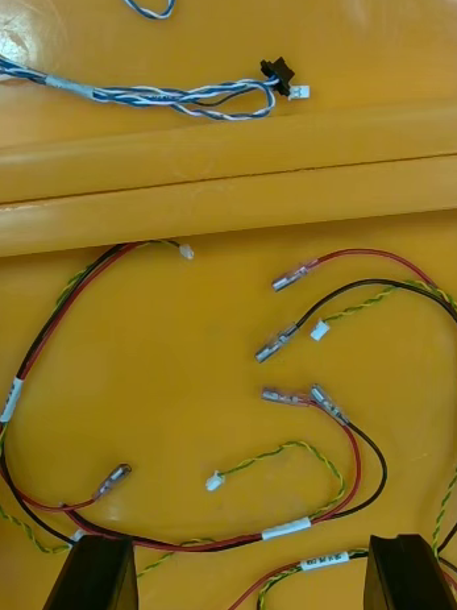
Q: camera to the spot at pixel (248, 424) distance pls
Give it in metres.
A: approx. 0.240 m
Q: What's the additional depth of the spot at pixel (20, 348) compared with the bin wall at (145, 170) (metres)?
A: approx. 0.084 m
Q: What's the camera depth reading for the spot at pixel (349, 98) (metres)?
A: approx. 0.200 m
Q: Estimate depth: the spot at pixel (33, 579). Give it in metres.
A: approx. 0.268 m
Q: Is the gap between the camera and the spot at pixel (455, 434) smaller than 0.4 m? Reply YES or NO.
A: YES
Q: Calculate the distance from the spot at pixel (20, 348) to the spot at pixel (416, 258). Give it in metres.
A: approx. 0.178 m
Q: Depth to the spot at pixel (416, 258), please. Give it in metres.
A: approx. 0.216 m
